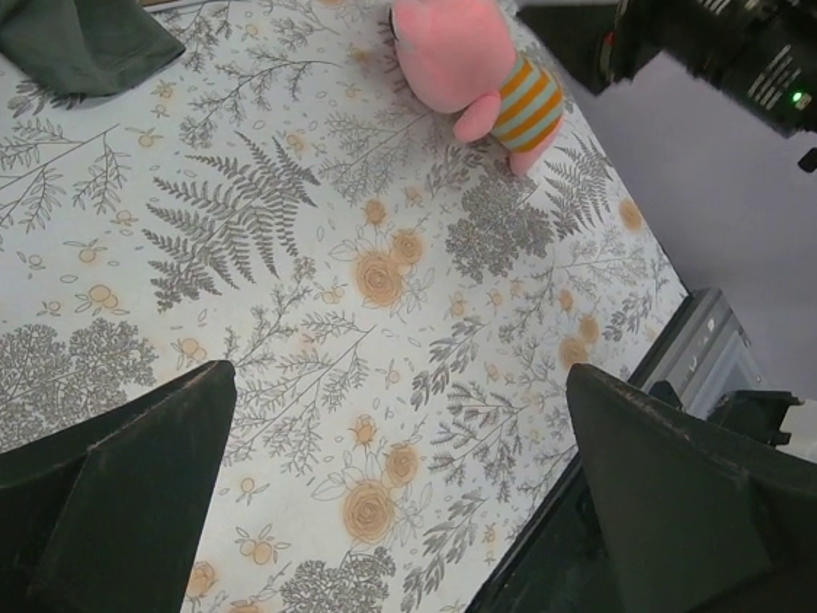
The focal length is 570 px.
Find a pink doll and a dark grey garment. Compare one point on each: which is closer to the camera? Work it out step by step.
Pink doll: at (461, 61), depth: about 46.3 cm
Dark grey garment: at (57, 12), depth: about 32.8 cm
Depths: 32.8 < 46.3
Answer: dark grey garment
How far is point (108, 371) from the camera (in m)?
0.33
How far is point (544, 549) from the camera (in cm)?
46.5
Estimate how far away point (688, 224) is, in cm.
70.2
